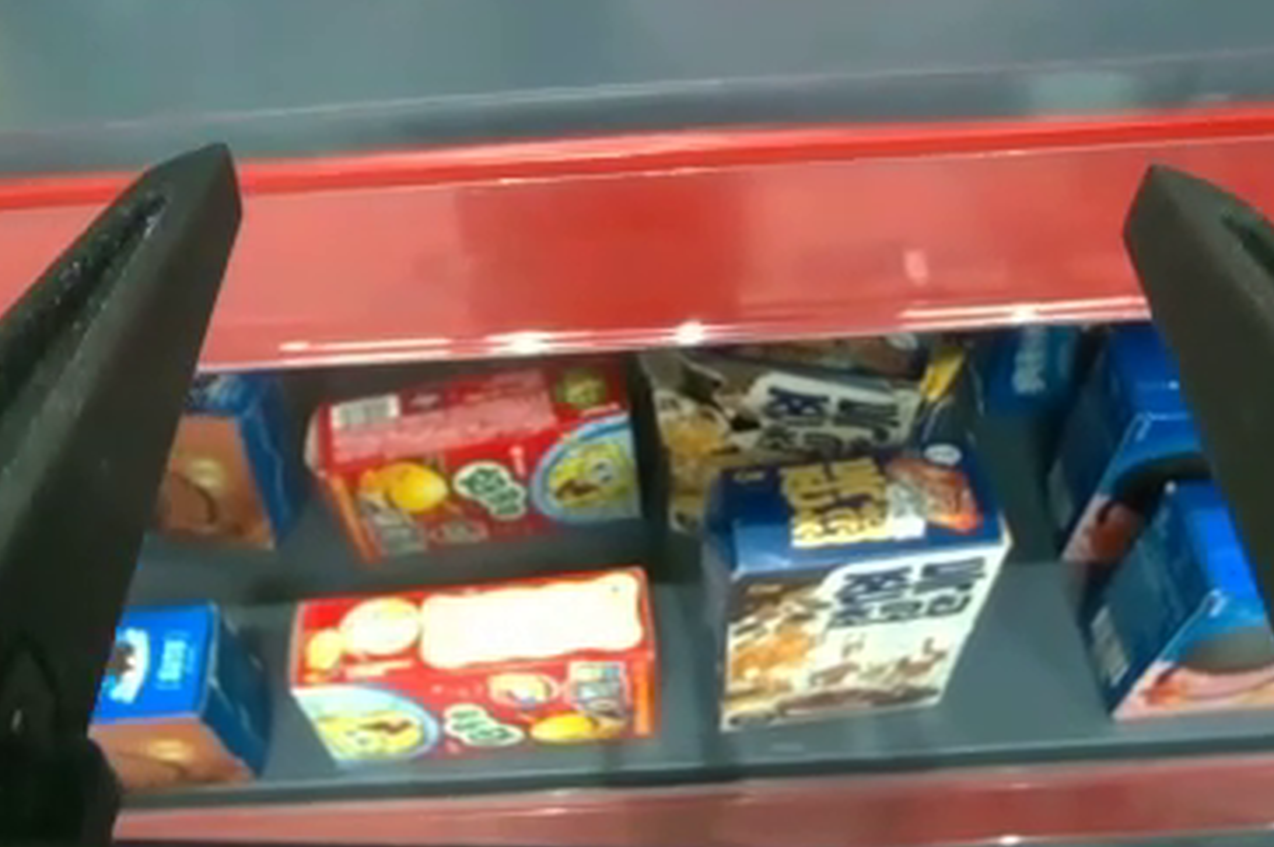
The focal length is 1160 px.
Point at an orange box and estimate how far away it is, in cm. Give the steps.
Location: (463, 670)
Endpoints: (291, 687), (657, 651)
Size in the image = sqrt((657 - 291)^2 + (687 - 651)^2) = 368 px
True size: about 14.4 cm
Distance from the camera = focal length * true size / size in the image = 1160 * 14.4 / 368 = 45.4 cm
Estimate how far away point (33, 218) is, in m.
0.21
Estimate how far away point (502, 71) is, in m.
0.22
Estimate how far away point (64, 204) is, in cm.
21.5
